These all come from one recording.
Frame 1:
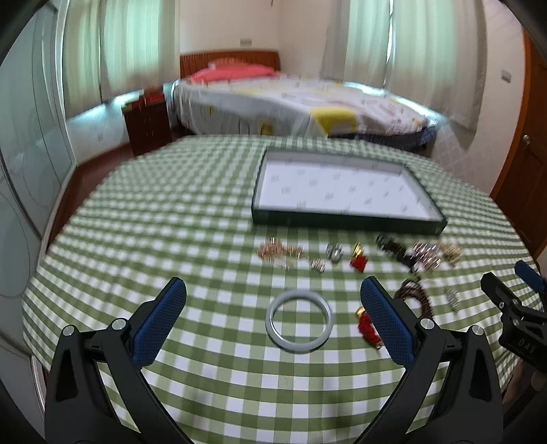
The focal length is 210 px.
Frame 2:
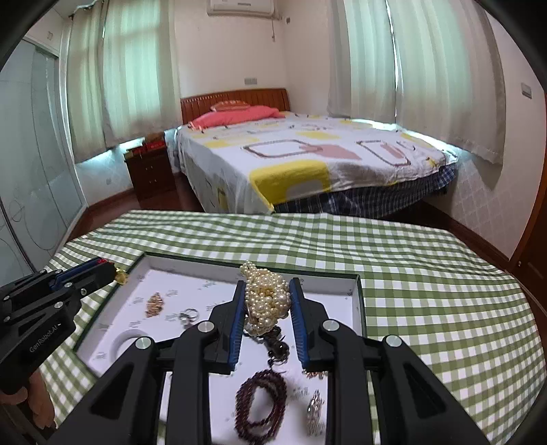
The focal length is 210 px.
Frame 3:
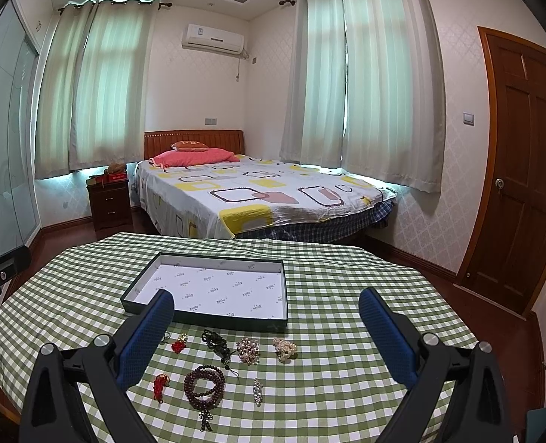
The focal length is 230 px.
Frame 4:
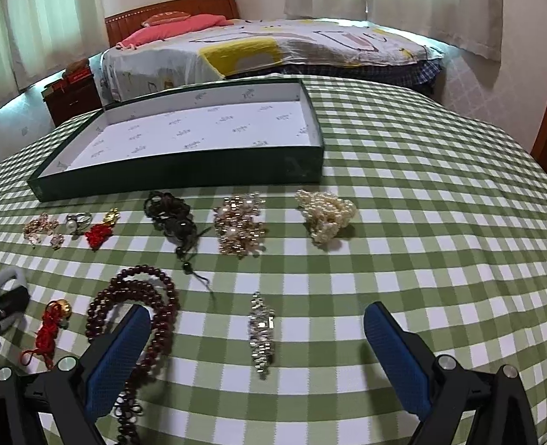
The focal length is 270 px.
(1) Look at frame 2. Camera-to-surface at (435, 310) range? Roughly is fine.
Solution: 21 cm
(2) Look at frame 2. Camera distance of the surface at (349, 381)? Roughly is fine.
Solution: 5 cm
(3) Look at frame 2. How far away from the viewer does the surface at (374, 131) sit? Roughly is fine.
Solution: 114 cm
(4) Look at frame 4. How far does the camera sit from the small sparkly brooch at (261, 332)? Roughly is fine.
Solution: 13 cm
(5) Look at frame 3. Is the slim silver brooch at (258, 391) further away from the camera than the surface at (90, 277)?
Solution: no
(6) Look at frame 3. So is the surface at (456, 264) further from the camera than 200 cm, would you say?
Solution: no
